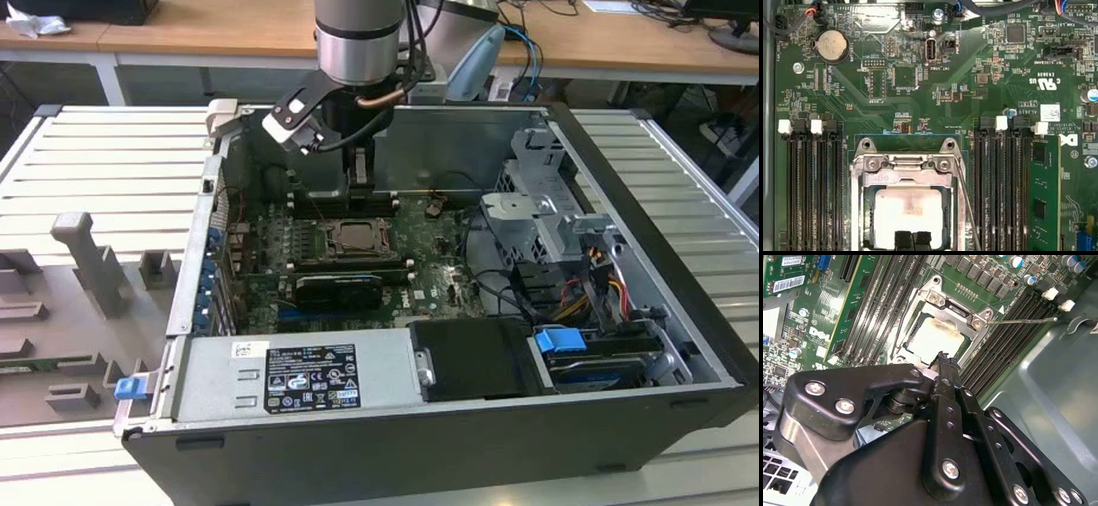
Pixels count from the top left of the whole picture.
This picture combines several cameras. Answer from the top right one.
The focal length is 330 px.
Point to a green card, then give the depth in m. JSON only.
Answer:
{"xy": [1042, 206], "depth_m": 0.203}

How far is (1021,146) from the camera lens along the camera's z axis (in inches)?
8.67

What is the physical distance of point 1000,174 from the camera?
0.22 meters

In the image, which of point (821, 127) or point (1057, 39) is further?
point (1057, 39)

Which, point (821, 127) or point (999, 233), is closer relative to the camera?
point (821, 127)

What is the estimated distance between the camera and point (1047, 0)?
0.22 metres

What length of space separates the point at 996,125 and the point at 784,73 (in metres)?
0.14

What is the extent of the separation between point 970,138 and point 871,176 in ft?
0.23

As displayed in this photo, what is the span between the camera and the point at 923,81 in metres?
0.22

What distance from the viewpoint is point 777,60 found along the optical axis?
21.2 centimetres

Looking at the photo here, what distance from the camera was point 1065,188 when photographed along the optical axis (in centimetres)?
22.7

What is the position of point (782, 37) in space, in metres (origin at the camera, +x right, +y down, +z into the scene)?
(-0.098, -0.059, 0.207)

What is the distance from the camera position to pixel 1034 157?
0.21m

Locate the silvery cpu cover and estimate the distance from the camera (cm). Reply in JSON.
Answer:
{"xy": [905, 163], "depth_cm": 21.3}

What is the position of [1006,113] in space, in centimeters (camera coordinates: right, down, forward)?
(5.0, -0.8, 22.4)

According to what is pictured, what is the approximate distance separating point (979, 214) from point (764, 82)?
165 millimetres

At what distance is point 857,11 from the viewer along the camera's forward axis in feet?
0.71

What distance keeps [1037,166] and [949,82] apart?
7.6 centimetres
